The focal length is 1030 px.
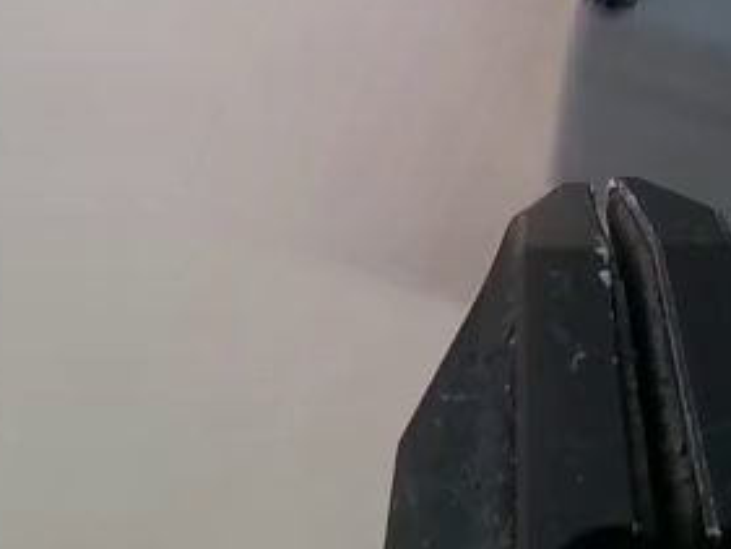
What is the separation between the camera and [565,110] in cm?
15.0

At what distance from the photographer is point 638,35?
12.8cm

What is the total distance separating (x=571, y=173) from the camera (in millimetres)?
161

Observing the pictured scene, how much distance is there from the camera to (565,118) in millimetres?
151

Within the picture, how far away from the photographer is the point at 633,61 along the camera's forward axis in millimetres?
133

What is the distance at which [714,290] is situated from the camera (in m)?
0.07

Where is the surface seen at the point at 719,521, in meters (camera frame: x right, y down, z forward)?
(0.020, 0.014, 0.057)

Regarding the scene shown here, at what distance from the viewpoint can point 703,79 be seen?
0.13m

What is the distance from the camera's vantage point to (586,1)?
0.13 m

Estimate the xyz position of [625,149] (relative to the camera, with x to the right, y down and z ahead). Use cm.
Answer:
(3.9, -1.9, 15.0)

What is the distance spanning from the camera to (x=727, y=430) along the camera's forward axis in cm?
6.1

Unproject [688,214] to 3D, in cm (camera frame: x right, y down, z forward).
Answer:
(2.5, -0.5, 7.7)
